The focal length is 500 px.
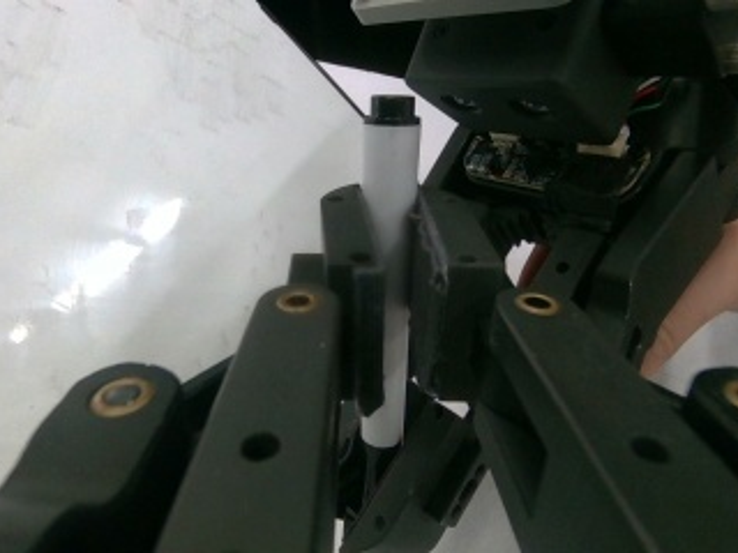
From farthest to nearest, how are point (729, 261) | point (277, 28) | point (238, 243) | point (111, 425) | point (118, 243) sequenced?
point (277, 28)
point (238, 243)
point (118, 243)
point (729, 261)
point (111, 425)

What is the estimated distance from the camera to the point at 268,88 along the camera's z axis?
0.874 feet

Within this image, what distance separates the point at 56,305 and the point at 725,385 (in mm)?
191

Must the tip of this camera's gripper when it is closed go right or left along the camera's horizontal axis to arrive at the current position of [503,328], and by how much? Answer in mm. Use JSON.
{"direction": "right", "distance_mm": 19}

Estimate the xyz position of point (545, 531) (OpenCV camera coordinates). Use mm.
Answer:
(23, 33, 66)

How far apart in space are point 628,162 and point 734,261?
0.145 ft

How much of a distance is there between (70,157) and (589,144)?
186 millimetres

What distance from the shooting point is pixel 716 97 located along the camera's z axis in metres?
0.118

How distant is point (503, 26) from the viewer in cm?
10.7

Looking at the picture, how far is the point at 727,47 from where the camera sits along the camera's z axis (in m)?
0.098

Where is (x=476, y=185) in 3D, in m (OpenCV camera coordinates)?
(0.032, -0.027, 0.150)

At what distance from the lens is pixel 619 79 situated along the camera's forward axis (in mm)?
107

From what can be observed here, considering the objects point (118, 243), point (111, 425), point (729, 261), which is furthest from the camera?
point (118, 243)

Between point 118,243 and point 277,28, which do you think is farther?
point 277,28

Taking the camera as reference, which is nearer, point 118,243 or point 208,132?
point 118,243

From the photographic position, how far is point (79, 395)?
63 millimetres

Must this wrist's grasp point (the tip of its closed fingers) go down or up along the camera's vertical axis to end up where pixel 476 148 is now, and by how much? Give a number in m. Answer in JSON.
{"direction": "up", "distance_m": 0.033}

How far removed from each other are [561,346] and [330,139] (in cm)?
23.3

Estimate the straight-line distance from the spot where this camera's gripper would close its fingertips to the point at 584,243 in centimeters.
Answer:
5.1

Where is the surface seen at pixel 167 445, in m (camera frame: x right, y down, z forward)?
(-0.025, 0.021, 0.060)

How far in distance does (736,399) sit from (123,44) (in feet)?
0.838

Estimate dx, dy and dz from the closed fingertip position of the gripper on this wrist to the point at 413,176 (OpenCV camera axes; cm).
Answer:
(0.8, -1.7, 0.1)

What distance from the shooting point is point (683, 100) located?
11.8cm

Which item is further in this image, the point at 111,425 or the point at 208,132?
the point at 208,132

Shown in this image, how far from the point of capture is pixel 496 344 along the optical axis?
8.1 cm

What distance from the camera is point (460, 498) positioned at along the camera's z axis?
12.1 centimetres

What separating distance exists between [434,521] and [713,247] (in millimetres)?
98
